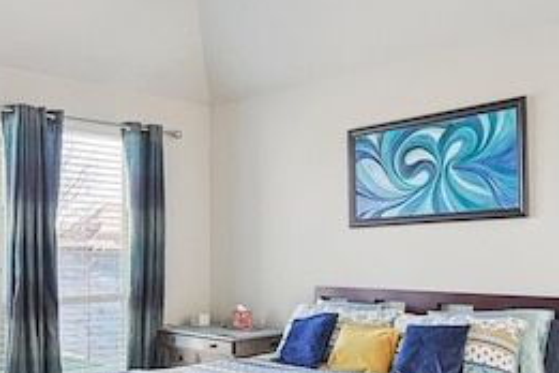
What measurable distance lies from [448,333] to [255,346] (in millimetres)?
1766

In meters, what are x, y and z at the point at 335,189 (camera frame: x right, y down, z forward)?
(0.41, 0.03, 5.14)

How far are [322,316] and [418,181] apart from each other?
1104mm

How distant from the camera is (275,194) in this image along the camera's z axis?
5557 millimetres

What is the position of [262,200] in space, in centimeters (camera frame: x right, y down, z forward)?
(-15, 12, 565)

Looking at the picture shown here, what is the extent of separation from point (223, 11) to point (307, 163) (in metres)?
1.28

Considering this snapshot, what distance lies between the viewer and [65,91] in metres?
5.17

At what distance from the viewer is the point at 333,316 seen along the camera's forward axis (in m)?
4.32

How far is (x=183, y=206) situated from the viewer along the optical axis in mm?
5896

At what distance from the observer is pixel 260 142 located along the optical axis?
18.7 ft

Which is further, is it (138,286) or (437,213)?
(138,286)

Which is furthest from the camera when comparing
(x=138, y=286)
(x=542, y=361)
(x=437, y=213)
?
(x=138, y=286)

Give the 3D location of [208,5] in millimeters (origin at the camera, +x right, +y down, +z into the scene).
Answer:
(-526, -1315, 5187)

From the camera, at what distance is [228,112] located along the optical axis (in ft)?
19.7

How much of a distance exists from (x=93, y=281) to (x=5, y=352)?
0.88 meters

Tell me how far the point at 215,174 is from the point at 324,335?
7.59 feet

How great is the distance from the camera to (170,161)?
5.83 metres

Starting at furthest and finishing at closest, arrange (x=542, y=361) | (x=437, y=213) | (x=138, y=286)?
(x=138, y=286), (x=437, y=213), (x=542, y=361)

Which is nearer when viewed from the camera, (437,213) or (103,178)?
(437,213)

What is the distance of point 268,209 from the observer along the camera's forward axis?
559 cm

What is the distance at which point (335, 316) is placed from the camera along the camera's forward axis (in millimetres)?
4337

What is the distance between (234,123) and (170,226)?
1.03 m

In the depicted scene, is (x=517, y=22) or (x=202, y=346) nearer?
(x=517, y=22)
